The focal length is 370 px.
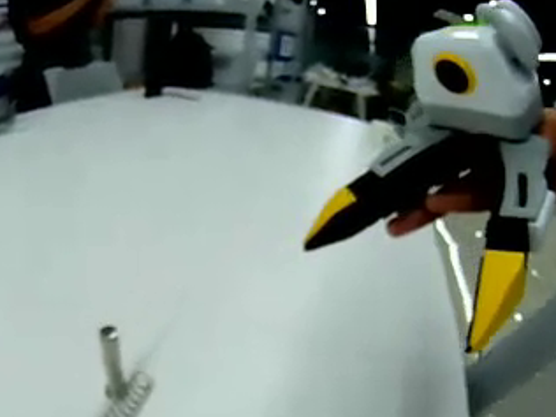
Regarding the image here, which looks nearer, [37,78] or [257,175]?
[257,175]

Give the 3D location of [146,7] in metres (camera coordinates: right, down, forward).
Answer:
(-0.783, -1.389, 2.141)

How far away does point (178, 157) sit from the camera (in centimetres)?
67.9

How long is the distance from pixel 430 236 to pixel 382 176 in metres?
0.370

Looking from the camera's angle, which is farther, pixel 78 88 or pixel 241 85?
pixel 241 85

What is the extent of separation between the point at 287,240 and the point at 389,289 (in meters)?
0.135

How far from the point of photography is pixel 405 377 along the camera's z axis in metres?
0.277

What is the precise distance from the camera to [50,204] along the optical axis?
435 mm

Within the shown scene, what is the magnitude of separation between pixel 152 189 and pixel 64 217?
14.3cm

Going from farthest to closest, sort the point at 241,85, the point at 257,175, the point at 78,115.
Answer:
the point at 241,85
the point at 78,115
the point at 257,175

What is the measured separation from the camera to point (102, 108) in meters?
1.093

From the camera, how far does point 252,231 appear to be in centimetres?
45.4

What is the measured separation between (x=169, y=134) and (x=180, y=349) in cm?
66.0

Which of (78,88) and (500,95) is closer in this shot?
(500,95)

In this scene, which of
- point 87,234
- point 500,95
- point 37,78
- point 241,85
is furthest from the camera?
point 241,85

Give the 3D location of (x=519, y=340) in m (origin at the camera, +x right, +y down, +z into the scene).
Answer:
(0.221, 0.099, 0.267)

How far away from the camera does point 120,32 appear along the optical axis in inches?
107.16

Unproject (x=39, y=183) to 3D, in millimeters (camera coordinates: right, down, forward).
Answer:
(-361, -54, 494)

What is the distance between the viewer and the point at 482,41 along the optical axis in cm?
17.2

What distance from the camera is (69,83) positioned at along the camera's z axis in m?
1.235

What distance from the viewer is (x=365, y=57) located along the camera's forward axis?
5.442m

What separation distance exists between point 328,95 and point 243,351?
213.81 inches

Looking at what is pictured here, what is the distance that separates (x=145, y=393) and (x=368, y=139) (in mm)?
1120
